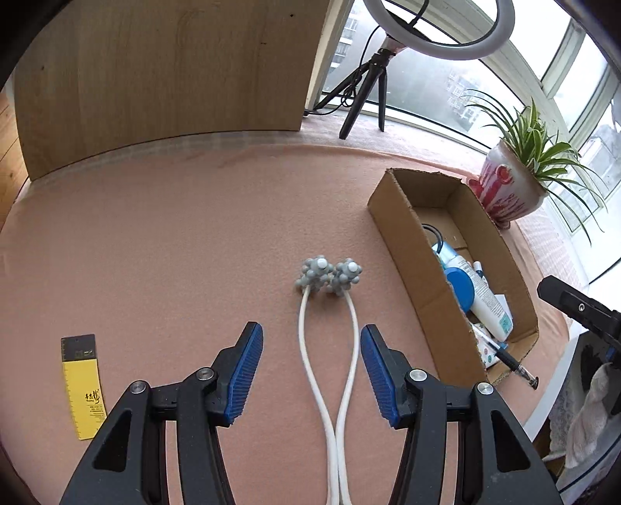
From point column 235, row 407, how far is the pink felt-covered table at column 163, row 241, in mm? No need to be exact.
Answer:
200 millimetres.
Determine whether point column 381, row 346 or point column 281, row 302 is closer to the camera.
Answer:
Point column 381, row 346.
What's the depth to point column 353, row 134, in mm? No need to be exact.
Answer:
415 millimetres.
